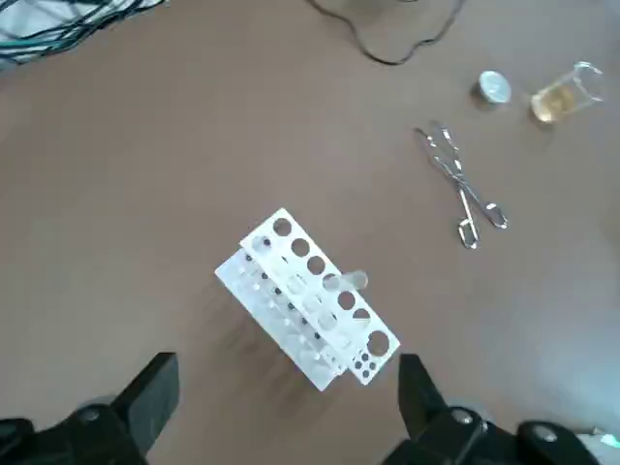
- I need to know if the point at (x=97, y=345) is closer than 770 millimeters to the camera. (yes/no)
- Yes
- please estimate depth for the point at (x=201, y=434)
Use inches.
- About 18.0 inches
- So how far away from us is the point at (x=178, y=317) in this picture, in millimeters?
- About 478 millimeters
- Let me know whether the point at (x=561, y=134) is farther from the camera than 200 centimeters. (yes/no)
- No
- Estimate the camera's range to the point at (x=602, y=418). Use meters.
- About 0.647 meters
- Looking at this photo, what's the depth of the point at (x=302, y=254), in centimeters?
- About 54.7 centimeters
